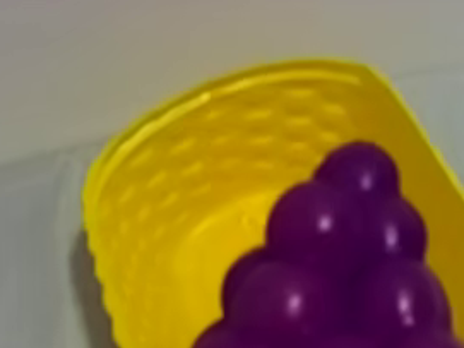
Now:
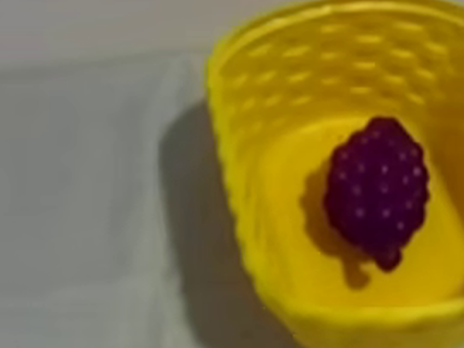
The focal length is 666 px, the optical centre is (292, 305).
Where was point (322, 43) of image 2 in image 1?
[210, 130]
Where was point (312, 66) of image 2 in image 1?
[204, 154]
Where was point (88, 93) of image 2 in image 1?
out of view
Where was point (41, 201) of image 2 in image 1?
out of view
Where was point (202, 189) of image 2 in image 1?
hidden
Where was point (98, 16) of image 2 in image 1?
out of view
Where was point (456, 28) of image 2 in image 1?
[350, 87]
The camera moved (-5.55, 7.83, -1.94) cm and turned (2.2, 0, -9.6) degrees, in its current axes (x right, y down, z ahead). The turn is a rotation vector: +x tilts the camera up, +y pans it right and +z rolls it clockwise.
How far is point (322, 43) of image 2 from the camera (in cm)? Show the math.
In image 1: (210, 130)
Lens distortion: too large to triangulate
Estimated depth ≈ 43.5 cm
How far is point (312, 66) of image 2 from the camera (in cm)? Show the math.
In image 1: (204, 154)
Lens distortion: too large to triangulate
Estimated depth ≈ 44.8 cm
